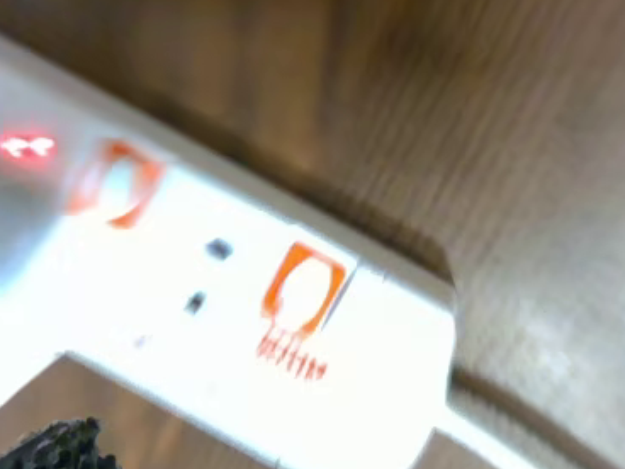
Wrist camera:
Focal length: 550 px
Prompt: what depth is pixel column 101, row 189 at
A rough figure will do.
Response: roughly 14 cm

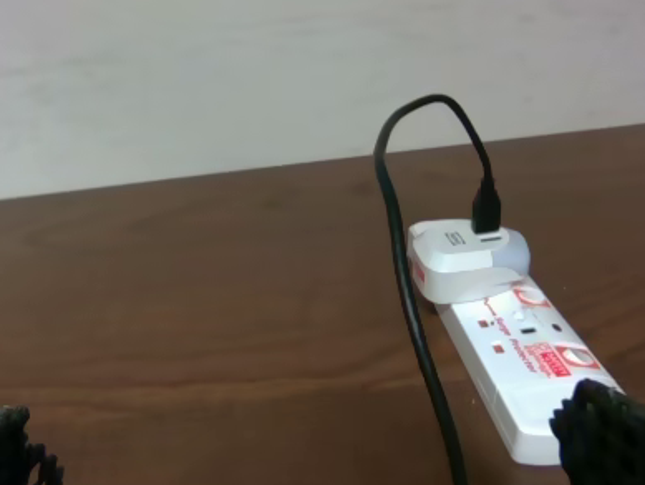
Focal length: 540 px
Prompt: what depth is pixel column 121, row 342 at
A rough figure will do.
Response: roughly 37 cm

